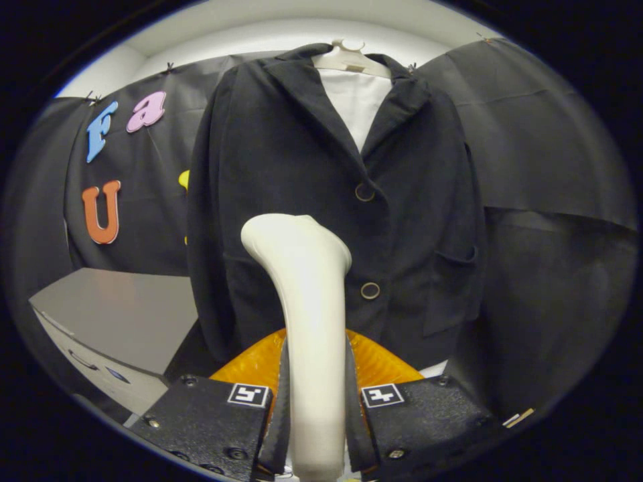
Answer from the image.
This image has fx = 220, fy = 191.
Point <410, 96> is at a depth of 21 cm.
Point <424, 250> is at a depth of 24 cm.
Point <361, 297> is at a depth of 23 cm.
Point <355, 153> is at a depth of 20 cm.
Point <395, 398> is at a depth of 5 cm.
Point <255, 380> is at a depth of 7 cm.
